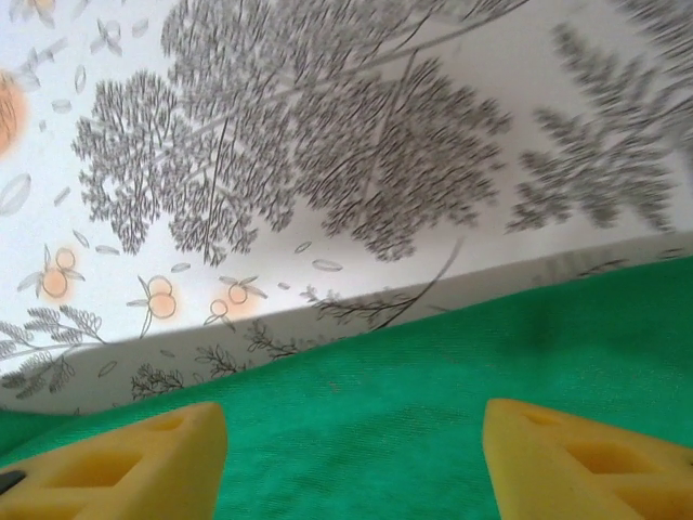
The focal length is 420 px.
How far are the fingers' ends from the green cloth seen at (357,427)? Say it as you would aloud. Four centimetres
